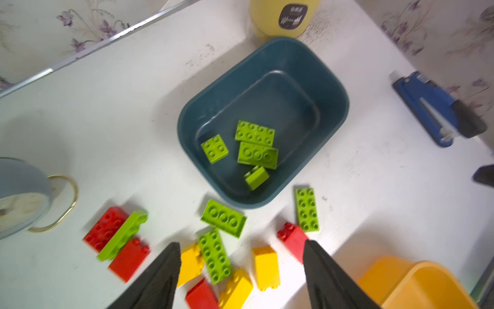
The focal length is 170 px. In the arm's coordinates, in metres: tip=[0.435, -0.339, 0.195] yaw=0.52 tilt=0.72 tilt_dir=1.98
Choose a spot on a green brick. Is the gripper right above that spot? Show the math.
Green brick: pixel (222, 217)
Spot straight below the gripper: (231, 218)
Error right in the picture ≈ -0.014 m
Error up in the picture ≈ 0.002 m
Picture right, in the arm's axes = (cos(yaw), sin(yaw)) = (cos(0.52), sin(0.52)) = (0.868, 0.497)
Picture up, in the arm's axes = (-sin(yaw), cos(yaw)) = (-0.497, 0.868)
Move = error right × picture right + error up × picture up = -0.014 × (0.868, 0.497) + 0.002 × (-0.497, 0.868) = (-0.013, -0.005) m
Target = tip + move = (0.435, -0.339) + (-0.013, -0.005) = (0.422, -0.344) m
Distance to move = √((-0.013)² + (-0.005)²) = 0.014 m
Lined up (within 0.02 m)? 0.014 < 0.02, so yes
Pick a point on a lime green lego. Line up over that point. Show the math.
Lime green lego: pixel (258, 175)
Spot straight below the gripper: (231, 218)
Error right in the picture ≈ 0.039 m
Error up in the picture ≈ 0.057 m
Picture right, in the arm's axes = (cos(yaw), sin(yaw)) = (cos(0.52), sin(0.52)) = (0.868, 0.497)
Picture up, in the arm's axes = (-sin(yaw), cos(yaw)) = (-0.497, 0.868)
Move = error right × picture right + error up × picture up = 0.039 × (0.868, 0.497) + 0.057 × (-0.497, 0.868) = (0.006, 0.069) m
Target = tip + move = (0.435, -0.339) + (0.006, 0.069) = (0.441, -0.270) m
Distance to move = √(0.006² + 0.069²) = 0.069 m
Already lined up (within 0.02 m)? 0.069 ≥ 0.02, so no
